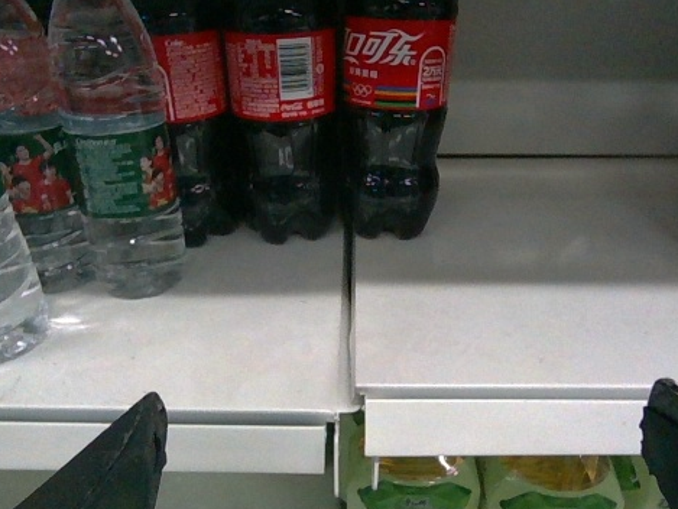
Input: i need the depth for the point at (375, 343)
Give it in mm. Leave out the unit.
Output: 340
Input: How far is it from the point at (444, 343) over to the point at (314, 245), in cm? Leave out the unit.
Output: 16.5
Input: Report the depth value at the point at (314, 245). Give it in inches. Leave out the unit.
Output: 18.5
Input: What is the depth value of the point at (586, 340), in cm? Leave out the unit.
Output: 34.1
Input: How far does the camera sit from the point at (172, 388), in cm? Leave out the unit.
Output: 32.2
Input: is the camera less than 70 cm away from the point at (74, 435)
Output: Yep
